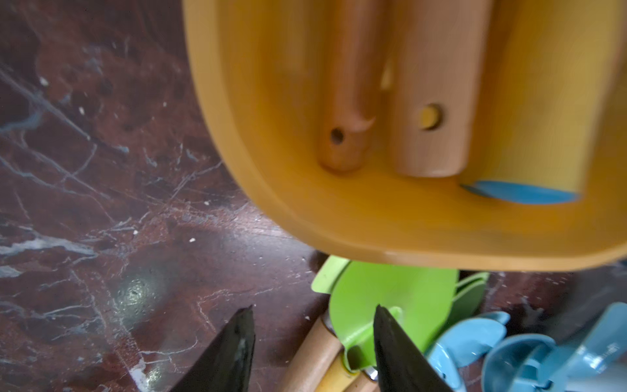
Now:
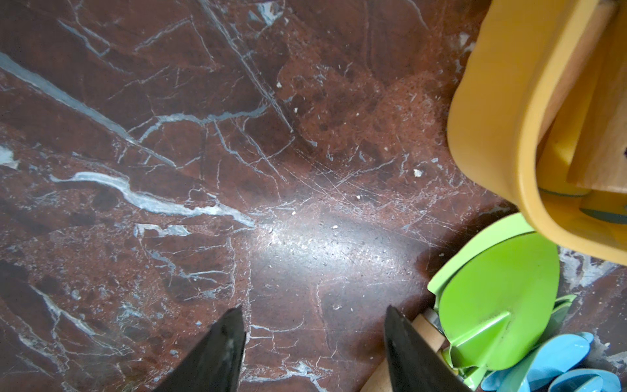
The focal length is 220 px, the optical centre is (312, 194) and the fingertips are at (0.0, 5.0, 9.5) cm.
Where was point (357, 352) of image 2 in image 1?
[269, 359]
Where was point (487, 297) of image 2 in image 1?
[375, 296]
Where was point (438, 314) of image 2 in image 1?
[330, 317]
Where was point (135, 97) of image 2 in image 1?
out of view
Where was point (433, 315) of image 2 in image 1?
[328, 317]
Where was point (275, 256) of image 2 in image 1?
[135, 281]
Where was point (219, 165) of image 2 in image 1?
[16, 192]
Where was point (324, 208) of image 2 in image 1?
[170, 222]
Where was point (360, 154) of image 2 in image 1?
[187, 152]
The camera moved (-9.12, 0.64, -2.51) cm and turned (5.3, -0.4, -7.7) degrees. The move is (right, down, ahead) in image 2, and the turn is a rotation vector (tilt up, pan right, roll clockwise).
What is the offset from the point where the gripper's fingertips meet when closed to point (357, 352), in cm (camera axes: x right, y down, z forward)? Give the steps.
In image 1: (269, 359)
Lens distortion: small
With the camera's turn undone = (269, 359) rotated by (-5.3, 0.4, 7.7) degrees = (243, 385)
Shift in x = 243 − 357 = -114 px
Pixels from centre = 243 − 312 = -69 px
Depth = (focal length × move right − pixels from centre × move ahead) ÷ shift = (220 × (-9.12) − (-69) × (-2.51)) ÷ (-114) = (-2006.4 − 173.19) ÷ (-114) = -2179.59 ÷ (-114) = 19.1 cm
Right of the camera ≈ 3.9 cm
Down from the camera ≈ 12.9 cm
Offset = (right, down, depth) − fingertips = (3.9, 12.9, 19.1) − (0.0, 5.0, 9.5) = (3.9, 7.9, 9.6) cm
Between the fingers? no
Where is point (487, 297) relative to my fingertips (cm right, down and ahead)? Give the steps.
In image 1: (375, 296)
Lens distortion: small
With the camera's turn undone = (375, 296) rotated by (-5.3, 0.4, 7.7) degrees = (364, 330)
Shift in x = 364 − 487 = -123 px
Pixels from centre = 364 − 312 = 52 px
Depth = (focal length × move right − pixels from centre × move ahead) ÷ shift = (220 × (-9.12) − 52 × (-2.51)) ÷ (-123) = (-2006.4 − (-130.52)) ÷ (-123) = -1875.88 ÷ (-123) = 15.3 cm
Right of the camera ≈ 12.2 cm
Down from the camera ≈ 6.7 cm
Offset = (right, down, depth) − fingertips = (12.2, 6.7, 15.3) − (0.0, 5.0, 9.5) = (12.2, 1.7, 5.8) cm
Between the fingers? no
